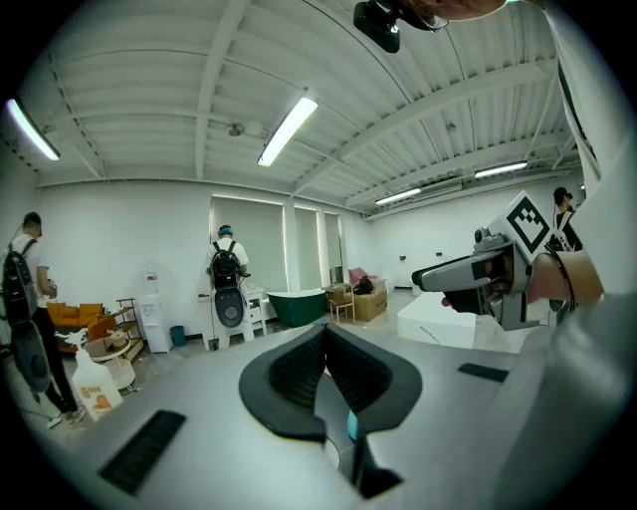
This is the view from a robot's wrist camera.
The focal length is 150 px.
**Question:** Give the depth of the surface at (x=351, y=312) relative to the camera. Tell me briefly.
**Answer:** Around 8.9 feet.

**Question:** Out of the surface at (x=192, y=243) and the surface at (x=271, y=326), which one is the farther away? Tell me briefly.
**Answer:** Looks like the surface at (x=271, y=326).

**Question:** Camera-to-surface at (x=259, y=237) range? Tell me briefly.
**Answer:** About 9.5 feet from the camera.

